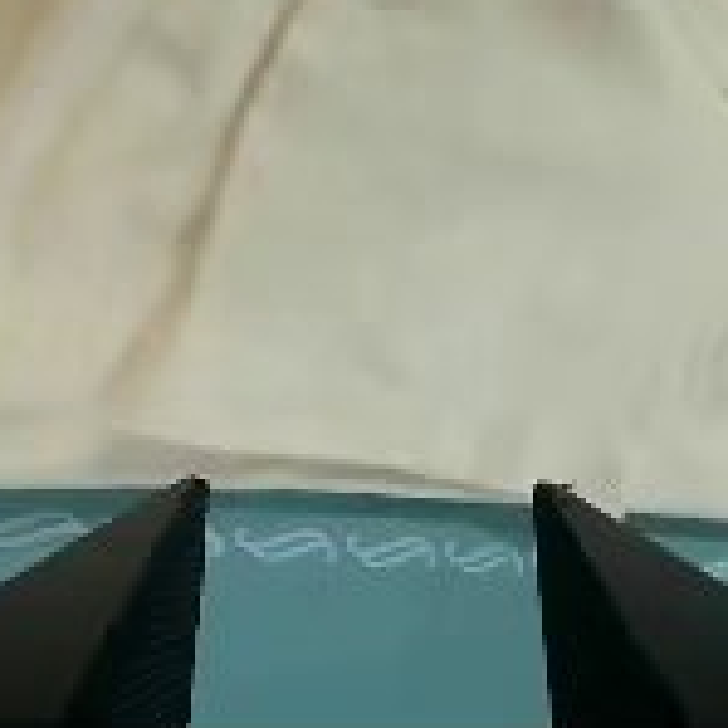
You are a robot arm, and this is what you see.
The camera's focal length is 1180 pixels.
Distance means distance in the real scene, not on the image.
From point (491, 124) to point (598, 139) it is 4 cm.
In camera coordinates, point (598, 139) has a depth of 33 cm.
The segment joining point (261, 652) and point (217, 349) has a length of 8 cm.
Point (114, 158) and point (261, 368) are 6 cm apart.
